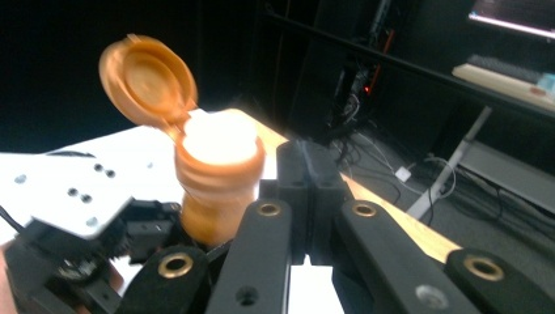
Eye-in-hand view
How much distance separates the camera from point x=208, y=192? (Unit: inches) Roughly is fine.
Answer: It's roughly 5 in from the lens.
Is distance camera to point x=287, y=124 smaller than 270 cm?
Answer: Yes
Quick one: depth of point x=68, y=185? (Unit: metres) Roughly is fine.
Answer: Roughly 0.14 m from the viewpoint.
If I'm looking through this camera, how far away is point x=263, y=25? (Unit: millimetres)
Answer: 1366 mm, roughly.
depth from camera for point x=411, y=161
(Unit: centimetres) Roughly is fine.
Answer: Approximately 172 cm.
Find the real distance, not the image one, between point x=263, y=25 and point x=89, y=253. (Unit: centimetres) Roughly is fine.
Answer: Estimated: 139 cm.
